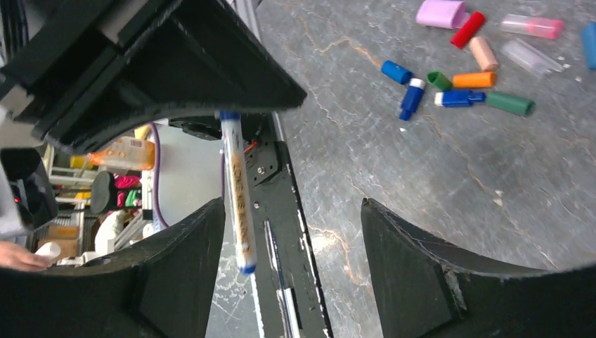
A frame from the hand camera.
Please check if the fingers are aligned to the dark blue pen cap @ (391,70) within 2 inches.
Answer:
No.
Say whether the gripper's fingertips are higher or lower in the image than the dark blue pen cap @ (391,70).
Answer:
Lower.
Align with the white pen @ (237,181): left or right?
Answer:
left
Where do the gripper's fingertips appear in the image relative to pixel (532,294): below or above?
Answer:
Above.
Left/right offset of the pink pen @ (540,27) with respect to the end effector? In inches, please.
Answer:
7 right
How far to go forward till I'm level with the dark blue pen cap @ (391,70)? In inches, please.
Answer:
8
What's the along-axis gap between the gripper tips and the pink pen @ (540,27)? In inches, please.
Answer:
6
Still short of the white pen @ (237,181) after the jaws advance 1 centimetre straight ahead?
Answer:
Yes.
